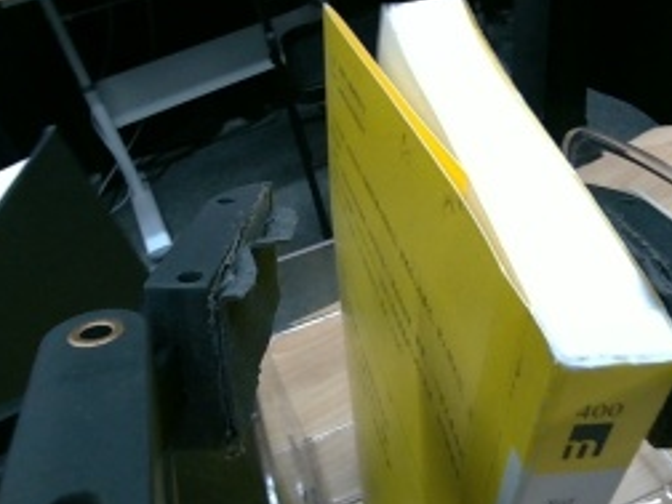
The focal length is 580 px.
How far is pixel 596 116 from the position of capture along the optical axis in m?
1.43

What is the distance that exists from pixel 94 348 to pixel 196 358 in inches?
0.54

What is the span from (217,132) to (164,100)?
0.35m

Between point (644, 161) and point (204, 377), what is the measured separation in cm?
18.7

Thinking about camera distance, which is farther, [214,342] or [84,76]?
[84,76]

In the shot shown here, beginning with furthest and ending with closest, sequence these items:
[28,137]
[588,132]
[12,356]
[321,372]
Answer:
[28,137]
[321,372]
[588,132]
[12,356]

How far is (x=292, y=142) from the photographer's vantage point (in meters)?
1.99

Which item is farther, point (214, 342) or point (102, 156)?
point (102, 156)

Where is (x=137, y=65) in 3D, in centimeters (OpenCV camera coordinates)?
(-59.7, -56.6, 178.8)

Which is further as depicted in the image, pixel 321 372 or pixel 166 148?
pixel 166 148

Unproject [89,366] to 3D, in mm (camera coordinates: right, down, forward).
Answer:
(-28, 13, 68)

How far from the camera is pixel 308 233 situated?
5.166 ft

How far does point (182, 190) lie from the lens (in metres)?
1.90

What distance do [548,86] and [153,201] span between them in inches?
46.76

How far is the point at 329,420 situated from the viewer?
324 mm

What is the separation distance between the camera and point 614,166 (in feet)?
1.47

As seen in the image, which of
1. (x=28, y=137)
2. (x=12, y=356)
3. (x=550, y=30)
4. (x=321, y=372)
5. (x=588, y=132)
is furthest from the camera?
(x=28, y=137)

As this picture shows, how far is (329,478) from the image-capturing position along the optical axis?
0.973 ft

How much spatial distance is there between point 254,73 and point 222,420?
6.196 feet

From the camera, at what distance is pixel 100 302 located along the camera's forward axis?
0.543 feet

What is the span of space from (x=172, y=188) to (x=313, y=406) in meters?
1.70

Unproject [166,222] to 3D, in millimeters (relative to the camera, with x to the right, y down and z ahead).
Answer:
(-501, -88, 1769)

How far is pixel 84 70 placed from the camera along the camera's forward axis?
1610mm
